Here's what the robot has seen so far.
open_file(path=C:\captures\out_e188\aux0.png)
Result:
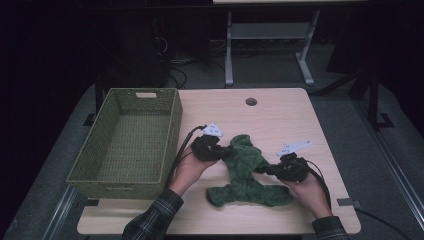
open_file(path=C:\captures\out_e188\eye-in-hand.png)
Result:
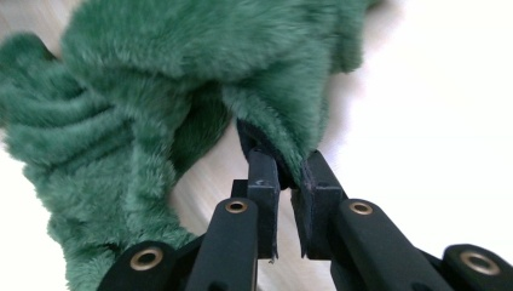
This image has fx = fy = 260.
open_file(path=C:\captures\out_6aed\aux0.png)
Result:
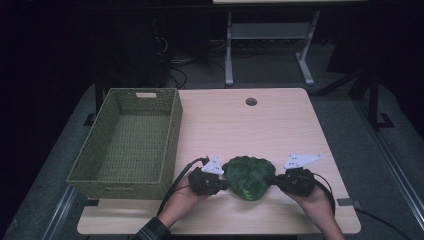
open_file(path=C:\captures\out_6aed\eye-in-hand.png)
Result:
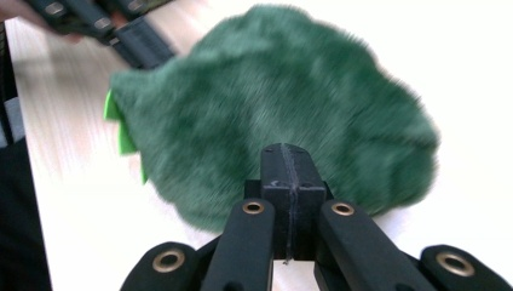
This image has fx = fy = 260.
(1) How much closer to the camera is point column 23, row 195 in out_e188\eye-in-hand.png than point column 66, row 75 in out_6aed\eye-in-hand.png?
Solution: 11.4 centimetres
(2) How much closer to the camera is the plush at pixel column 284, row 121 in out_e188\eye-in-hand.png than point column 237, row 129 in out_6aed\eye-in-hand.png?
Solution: 3.9 centimetres
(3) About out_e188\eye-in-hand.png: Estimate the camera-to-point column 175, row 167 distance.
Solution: about 13.1 centimetres
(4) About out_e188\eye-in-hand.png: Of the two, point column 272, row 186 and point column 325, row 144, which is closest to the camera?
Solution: point column 272, row 186
